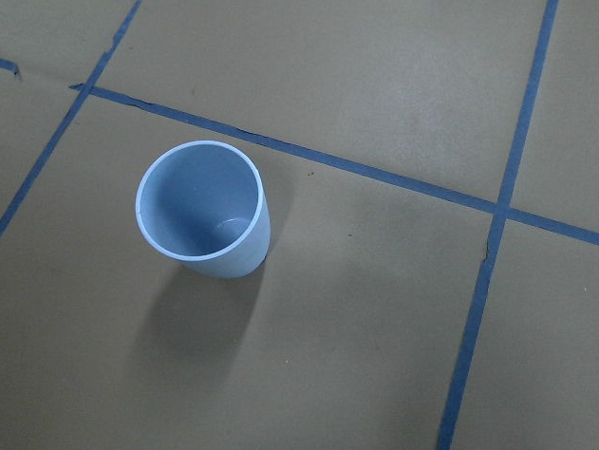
sensor-to-spot at (256, 236) distance (cm):
28.2
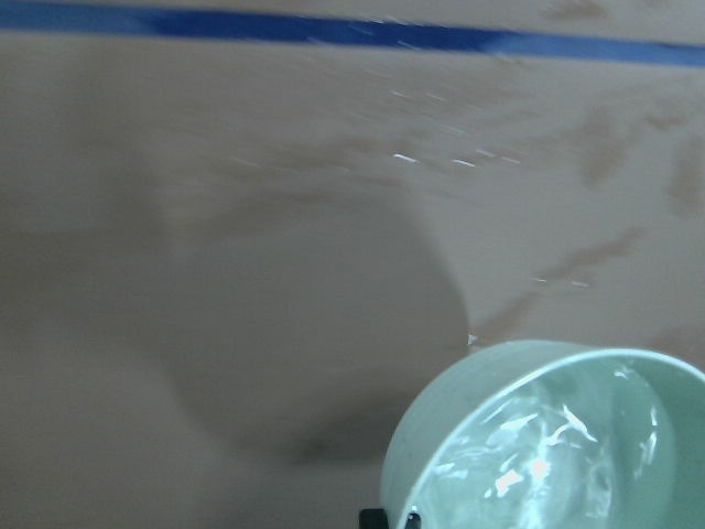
sensor-to-spot at (167, 205) distance (cm):
17.9
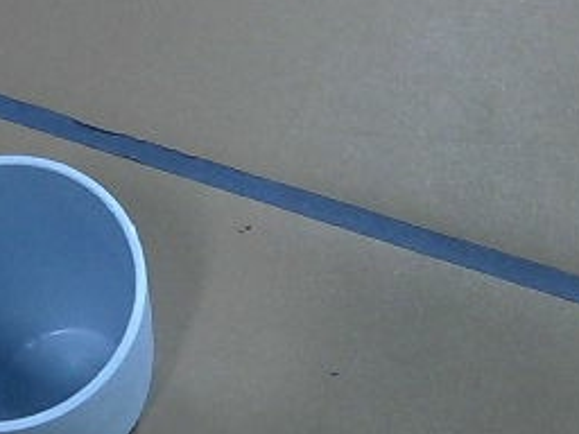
sensor-to-spot at (73, 41) distance (cm):
42.8
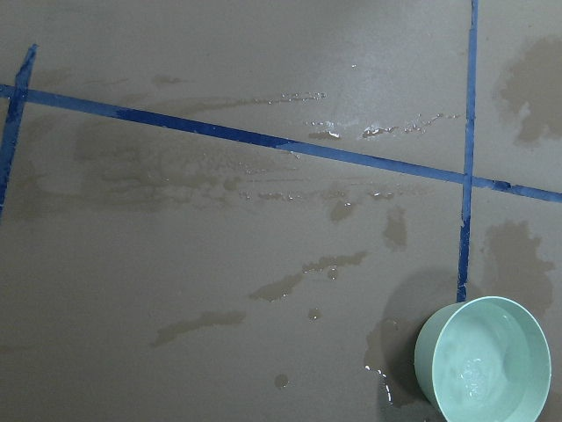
sensor-to-spot at (43, 227) distance (cm):
29.9
